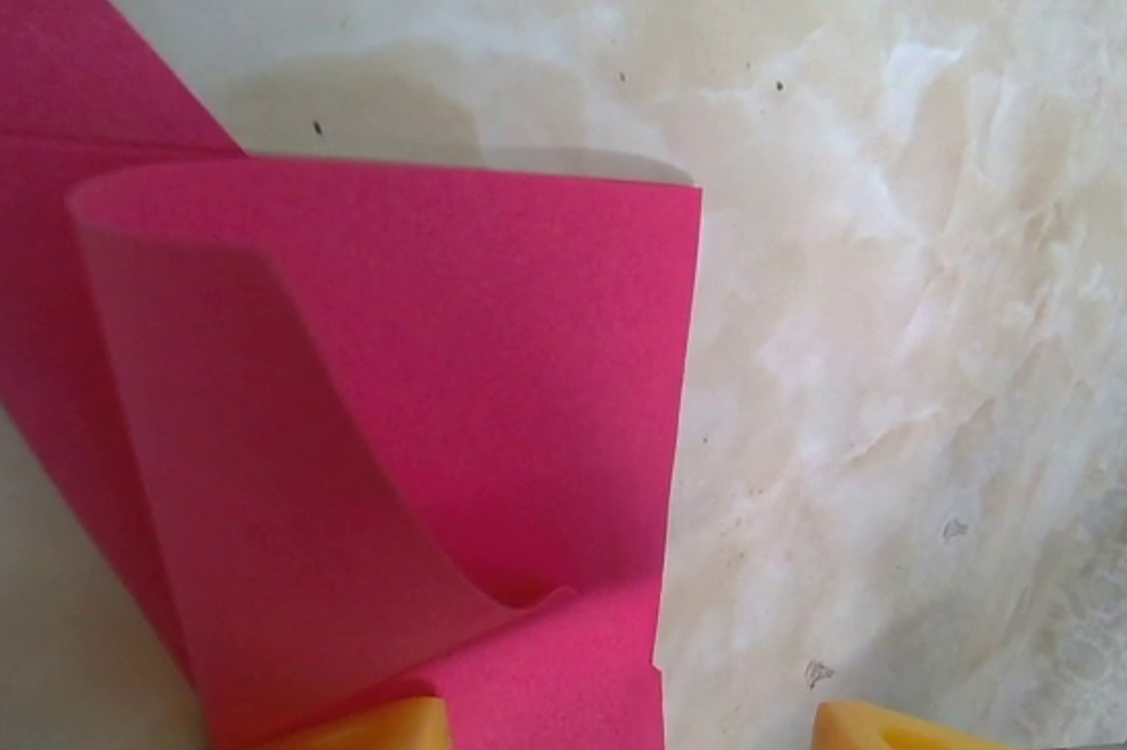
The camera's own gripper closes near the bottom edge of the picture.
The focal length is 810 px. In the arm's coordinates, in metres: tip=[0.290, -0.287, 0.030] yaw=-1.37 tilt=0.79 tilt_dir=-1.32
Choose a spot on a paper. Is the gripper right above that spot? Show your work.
Paper: pixel (494, 354)
Going straight down, the gripper lands at: (562, 687)
Offset right in the image: about -0.005 m
Offset up in the image: about 0.044 m
Image right, in the arm's axes = (cos(yaw), sin(yaw)) = (cos(-1.37), sin(-1.37)) = (0.199, -0.980)
Image up, in the arm's axes = (-sin(yaw), cos(yaw)) = (0.980, 0.199)
Move = offset right * image right + offset up * image up = -0.005 * (0.199, -0.980) + 0.044 * (0.980, 0.199) = (0.042, 0.014) m
New position = tip + move = (0.290, -0.287) + (0.042, 0.014) = (0.332, -0.273) m
Length of the move = sqrt(0.042^2 + 0.014^2) = 0.044 m
Lined up (within 0.02 m)? 0.044 >= 0.02, so no
